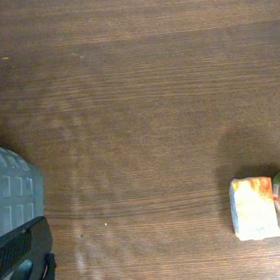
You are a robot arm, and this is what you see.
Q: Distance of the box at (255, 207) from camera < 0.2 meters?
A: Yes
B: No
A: B
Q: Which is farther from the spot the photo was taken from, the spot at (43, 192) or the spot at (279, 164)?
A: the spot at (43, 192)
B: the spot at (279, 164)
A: A
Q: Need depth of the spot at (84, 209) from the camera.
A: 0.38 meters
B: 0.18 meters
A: A
